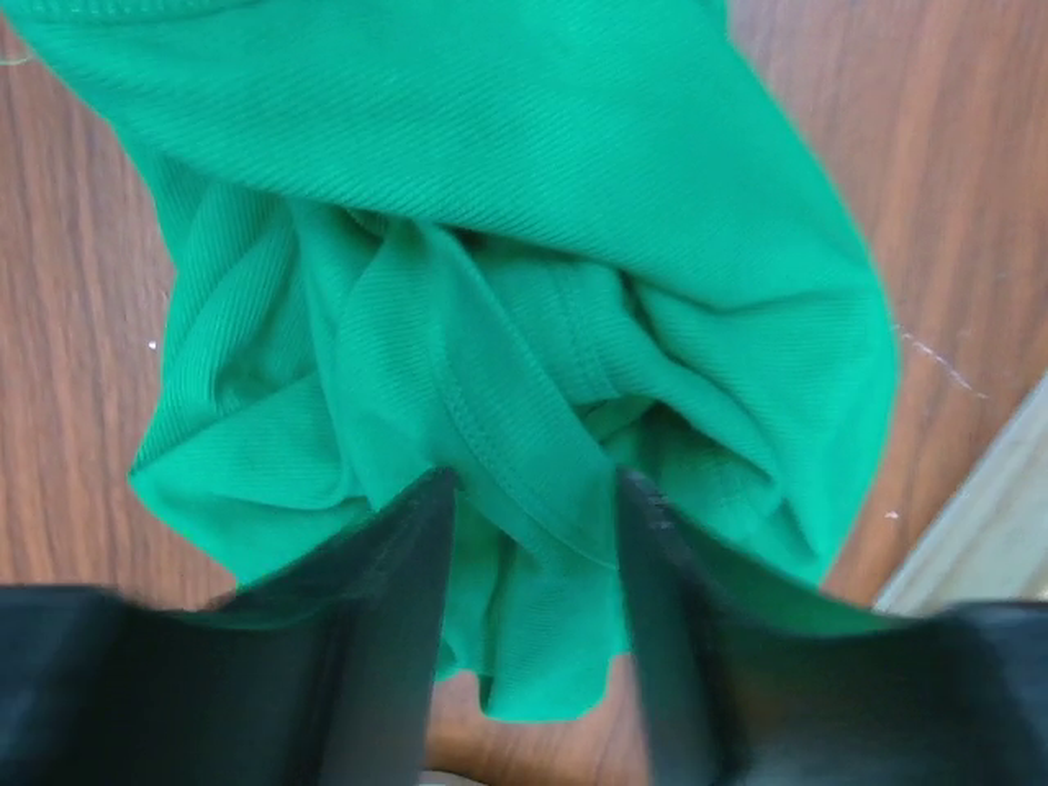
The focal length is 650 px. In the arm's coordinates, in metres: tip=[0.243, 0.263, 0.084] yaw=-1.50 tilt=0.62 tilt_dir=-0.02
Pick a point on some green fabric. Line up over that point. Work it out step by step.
Green fabric: at (508, 426)
Where the gripper would land: (530, 475)
Offset right in the picture ~ -0.005 m
Offset up in the picture ~ 0.012 m
Picture right, in the arm's axes = (cos(yaw), sin(yaw)) = (cos(-1.50), sin(-1.50)) = (0.071, -0.997)
Picture up, in the arm's axes = (-sin(yaw), cos(yaw)) = (0.997, 0.071)
Move = offset right * picture right + offset up * picture up = -0.005 * (0.071, -0.997) + 0.012 * (0.997, 0.071) = (0.012, 0.006) m
Goal = tip + move = (0.243, 0.263) + (0.012, 0.006) = (0.255, 0.269) m
Distance to move = sqrt(0.012**2 + 0.006**2) = 0.013 m
Lined up already (within 0.02 m)? 0.013 < 0.02, so yes
